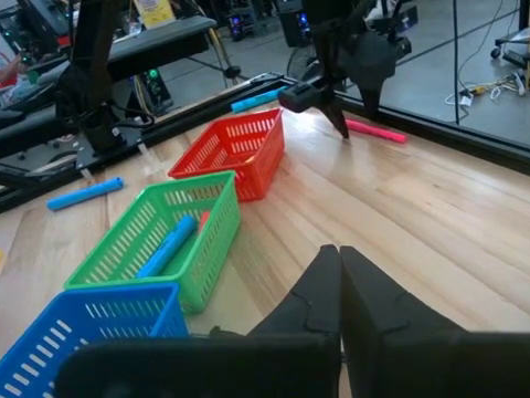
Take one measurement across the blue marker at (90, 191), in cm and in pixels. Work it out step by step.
Actual span: about 12.4 cm
Endpoints: (47, 206), (123, 181)
Span in pixels = sqrt((123 - 47)^2 + (206 - 181)^2) = 80 px
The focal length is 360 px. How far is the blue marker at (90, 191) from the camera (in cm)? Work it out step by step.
Depth = focal length * actual span / span in pixels = 360 * 12.4 / 80 = 55.8 cm
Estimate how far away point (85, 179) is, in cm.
64.1
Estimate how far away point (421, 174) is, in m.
0.388
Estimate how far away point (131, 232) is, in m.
0.367
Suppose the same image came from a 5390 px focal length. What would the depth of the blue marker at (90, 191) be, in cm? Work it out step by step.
Depth = focal length * actual span / span in pixels = 5390 * 12.4 / 80 = 835.5 cm
